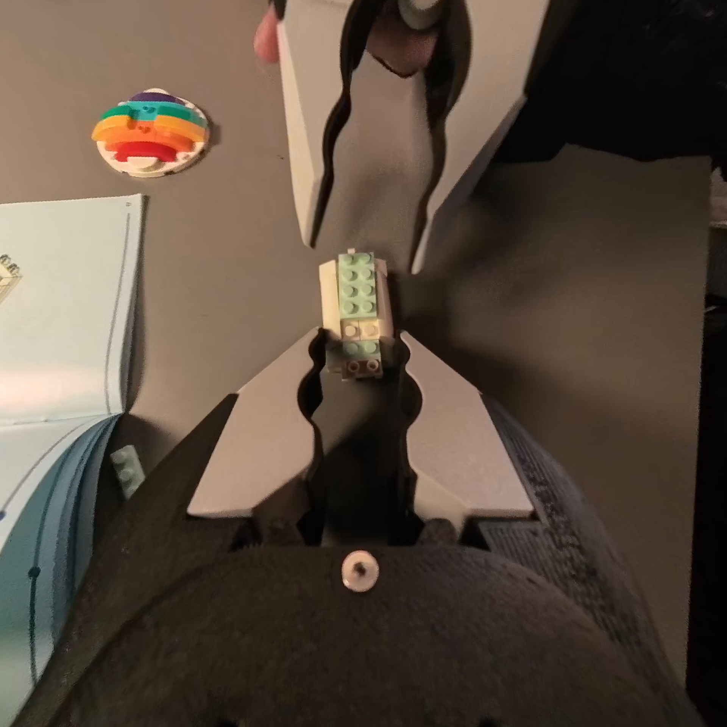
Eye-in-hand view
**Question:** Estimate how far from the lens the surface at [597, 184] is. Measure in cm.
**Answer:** 19.1 cm.

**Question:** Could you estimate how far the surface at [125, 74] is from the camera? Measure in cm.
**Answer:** 20.2 cm.

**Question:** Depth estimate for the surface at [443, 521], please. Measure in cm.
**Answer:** 6.0 cm.

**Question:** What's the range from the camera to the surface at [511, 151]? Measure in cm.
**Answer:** 19.2 cm.

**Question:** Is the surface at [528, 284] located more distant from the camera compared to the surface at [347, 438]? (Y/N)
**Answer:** Y.

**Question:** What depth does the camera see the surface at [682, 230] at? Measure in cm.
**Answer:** 18.3 cm.

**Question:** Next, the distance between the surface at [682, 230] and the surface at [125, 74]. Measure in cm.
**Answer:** 36.7 cm.

